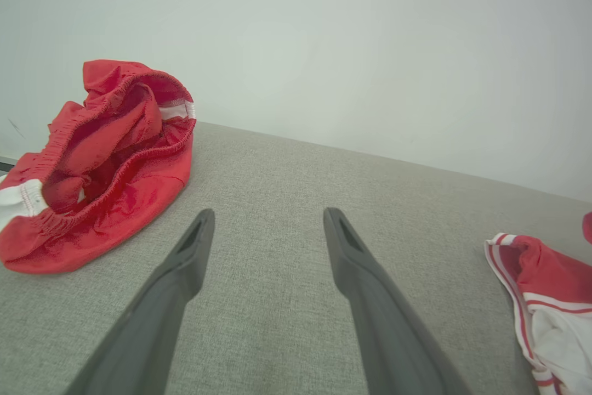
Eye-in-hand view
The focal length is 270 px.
What is the maximum extent of the garment at [84, 191], in meters? Tell me briefly.
Around 0.203 metres, longest side.
the depth at the cloth at [562, 291], in meters? Tell me briefly.
Roughly 0.188 metres.
Distance of the garment at [84, 191] from the lens, in meters? Answer in a sentence.
I'd say 0.223 metres.
